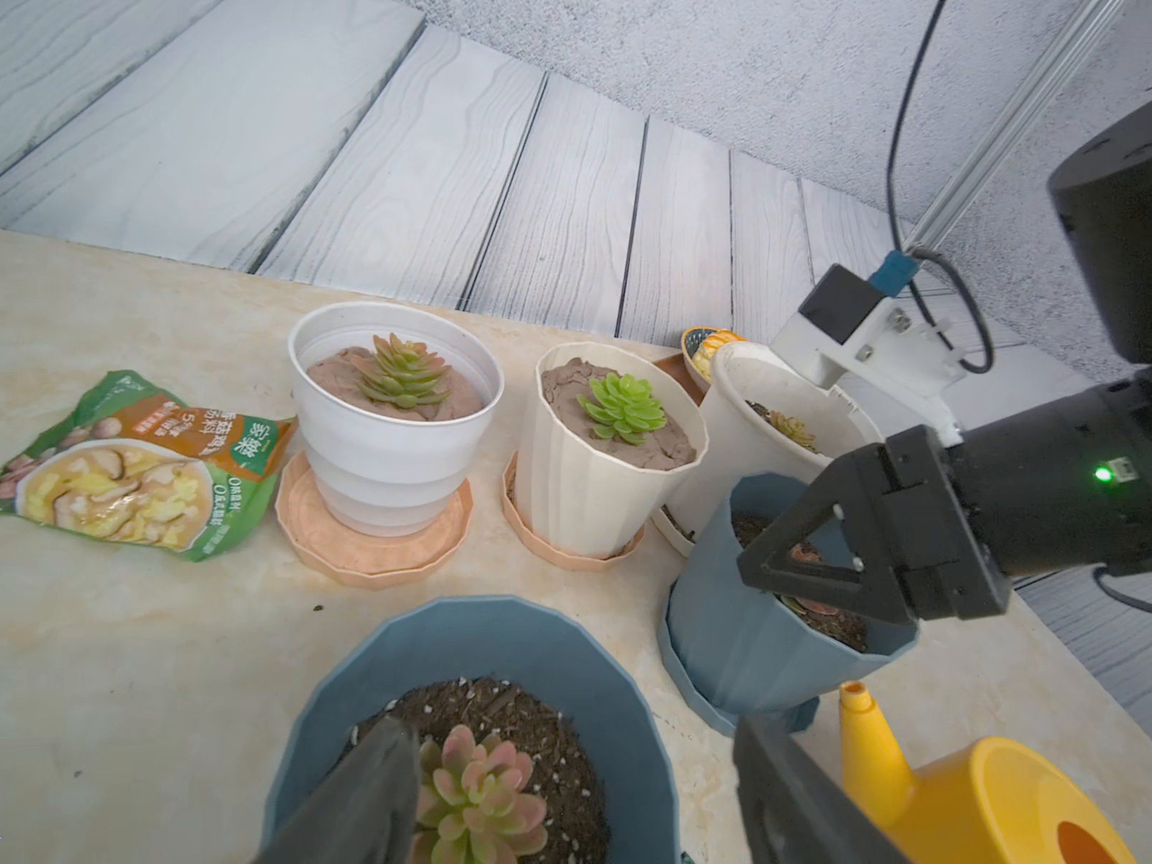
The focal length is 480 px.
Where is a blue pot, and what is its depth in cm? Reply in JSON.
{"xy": [759, 664], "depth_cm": 29.5}
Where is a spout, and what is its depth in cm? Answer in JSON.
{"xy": [879, 778], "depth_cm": 27.7}
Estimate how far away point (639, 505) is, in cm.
33.3
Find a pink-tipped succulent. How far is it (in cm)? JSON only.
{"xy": [476, 811], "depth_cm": 18.5}
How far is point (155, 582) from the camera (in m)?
0.282
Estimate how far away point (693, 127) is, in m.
0.578
